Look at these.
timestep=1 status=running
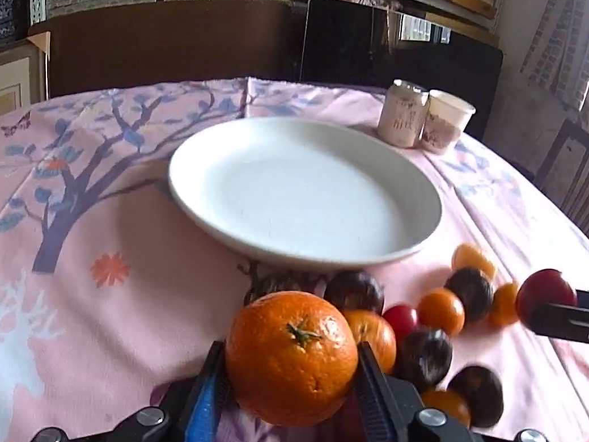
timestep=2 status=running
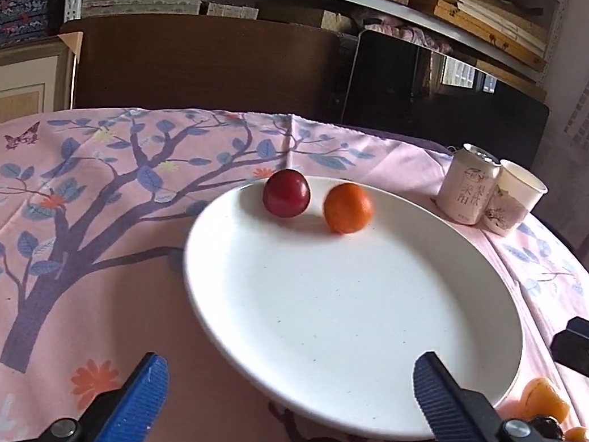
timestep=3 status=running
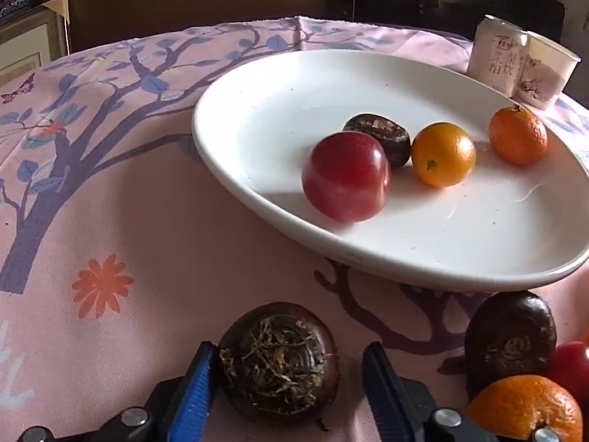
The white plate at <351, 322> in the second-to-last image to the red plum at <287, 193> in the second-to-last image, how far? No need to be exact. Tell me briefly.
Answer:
Around 119 millimetres, point to point.
